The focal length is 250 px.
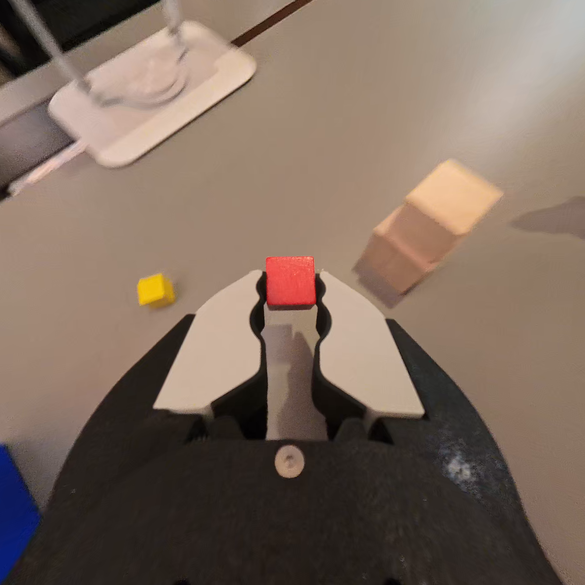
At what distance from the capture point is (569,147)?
266 mm

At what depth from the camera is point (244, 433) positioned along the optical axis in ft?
0.625

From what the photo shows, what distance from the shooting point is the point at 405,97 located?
0.975ft

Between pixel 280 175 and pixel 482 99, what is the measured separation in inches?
10.30

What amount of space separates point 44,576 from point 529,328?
0.965ft

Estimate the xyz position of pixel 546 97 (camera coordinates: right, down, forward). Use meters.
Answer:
(0.300, -0.230, 0.290)

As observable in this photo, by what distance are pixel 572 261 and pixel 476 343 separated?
12.6cm

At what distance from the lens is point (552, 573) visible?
41 millimetres

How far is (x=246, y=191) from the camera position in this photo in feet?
0.858

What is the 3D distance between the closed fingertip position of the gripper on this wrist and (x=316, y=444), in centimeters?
10.1

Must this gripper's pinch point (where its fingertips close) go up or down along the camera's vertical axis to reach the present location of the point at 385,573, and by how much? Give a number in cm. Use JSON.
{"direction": "down", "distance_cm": 5.3}

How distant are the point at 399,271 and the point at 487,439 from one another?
0.507 ft

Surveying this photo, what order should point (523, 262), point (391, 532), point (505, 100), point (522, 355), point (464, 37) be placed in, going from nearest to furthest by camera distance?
point (391, 532) → point (522, 355) → point (523, 262) → point (505, 100) → point (464, 37)

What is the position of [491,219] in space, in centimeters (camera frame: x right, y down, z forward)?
(19.7, -7.2, 24.2)

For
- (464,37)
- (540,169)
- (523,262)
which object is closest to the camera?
(523,262)

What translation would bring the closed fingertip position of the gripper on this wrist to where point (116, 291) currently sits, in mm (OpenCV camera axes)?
(-164, 9, 87)

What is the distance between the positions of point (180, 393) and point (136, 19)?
1.846 ft

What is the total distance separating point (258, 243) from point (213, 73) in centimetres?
25.3

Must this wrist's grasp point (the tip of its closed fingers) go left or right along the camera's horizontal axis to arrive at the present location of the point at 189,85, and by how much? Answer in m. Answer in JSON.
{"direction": "left", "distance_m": 0.130}

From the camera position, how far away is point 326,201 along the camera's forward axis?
0.836 feet

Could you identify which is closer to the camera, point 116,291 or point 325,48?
point 116,291

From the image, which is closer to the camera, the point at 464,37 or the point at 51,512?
the point at 51,512

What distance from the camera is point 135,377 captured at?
0.227ft

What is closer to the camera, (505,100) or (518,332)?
(518,332)

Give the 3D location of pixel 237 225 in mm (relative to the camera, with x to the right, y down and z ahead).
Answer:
(-56, -67, 249)

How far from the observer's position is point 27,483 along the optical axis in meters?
0.184

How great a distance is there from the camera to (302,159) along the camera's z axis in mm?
273
